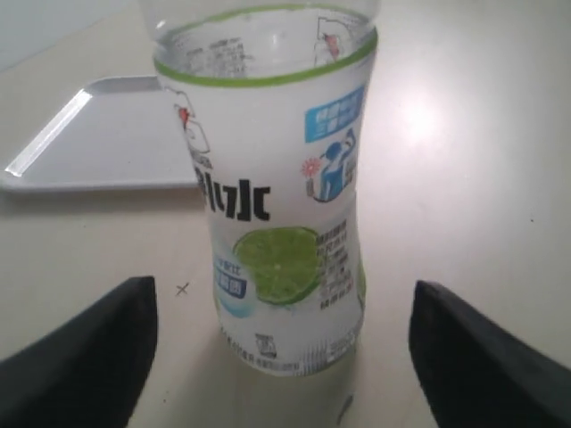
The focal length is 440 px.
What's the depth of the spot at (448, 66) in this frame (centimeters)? 44.5cm
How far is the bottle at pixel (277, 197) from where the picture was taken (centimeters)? 13.8cm
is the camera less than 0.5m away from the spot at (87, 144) Yes
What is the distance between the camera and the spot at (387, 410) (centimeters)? 18.3cm
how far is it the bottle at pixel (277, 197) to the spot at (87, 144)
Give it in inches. 11.7in
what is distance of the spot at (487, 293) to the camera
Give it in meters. 0.225m
